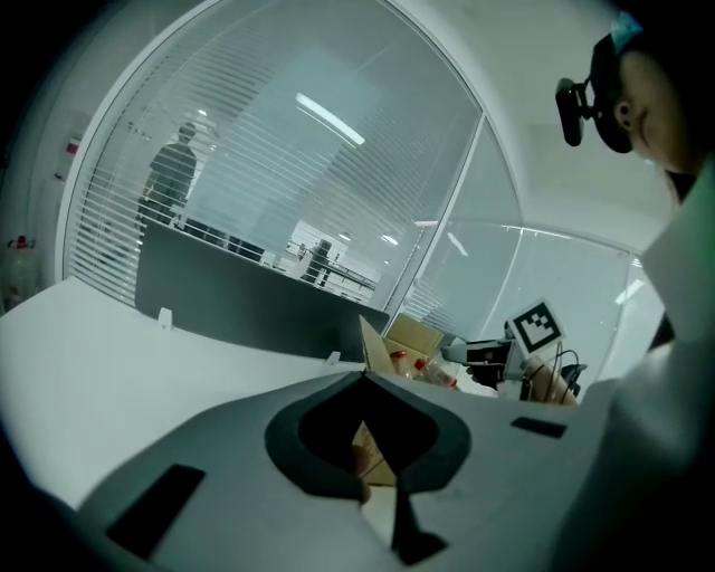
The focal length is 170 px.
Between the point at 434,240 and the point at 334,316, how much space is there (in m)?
0.52

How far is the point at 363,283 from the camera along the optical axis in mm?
643

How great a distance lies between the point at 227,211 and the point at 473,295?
4.674ft

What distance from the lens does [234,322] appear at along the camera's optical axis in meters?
0.39

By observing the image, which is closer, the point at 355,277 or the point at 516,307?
the point at 355,277

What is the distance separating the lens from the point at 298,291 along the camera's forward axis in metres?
0.46

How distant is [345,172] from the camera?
480 millimetres

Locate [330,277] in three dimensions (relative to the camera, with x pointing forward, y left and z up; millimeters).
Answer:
(574, 104, 29)

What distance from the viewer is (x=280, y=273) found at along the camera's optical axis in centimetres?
41.9

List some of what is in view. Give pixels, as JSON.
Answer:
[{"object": "box", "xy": [384, 342]}]

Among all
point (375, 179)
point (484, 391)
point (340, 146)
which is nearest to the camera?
point (340, 146)

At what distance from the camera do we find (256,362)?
0.40 meters

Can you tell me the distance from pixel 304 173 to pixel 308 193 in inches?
2.45

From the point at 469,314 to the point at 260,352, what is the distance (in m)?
1.35

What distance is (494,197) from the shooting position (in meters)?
0.91

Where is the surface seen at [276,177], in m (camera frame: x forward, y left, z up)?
(0.400, 0.237, 0.309)

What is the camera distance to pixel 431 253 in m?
0.70

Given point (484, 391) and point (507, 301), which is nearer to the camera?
point (484, 391)
